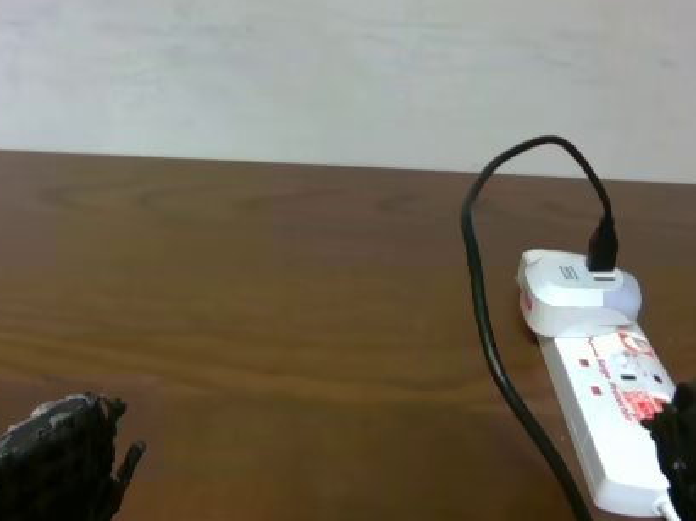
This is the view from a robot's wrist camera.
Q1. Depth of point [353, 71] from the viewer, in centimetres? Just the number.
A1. 56.8

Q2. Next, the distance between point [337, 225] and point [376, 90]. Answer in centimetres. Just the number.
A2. 16.9

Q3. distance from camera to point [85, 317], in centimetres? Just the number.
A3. 39.2

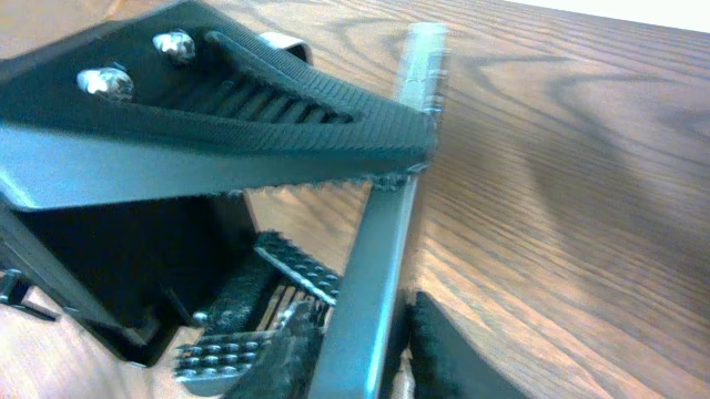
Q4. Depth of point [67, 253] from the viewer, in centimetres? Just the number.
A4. 8.0

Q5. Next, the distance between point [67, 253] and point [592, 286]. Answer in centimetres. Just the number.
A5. 33.7

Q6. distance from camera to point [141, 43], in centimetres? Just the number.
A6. 8.0

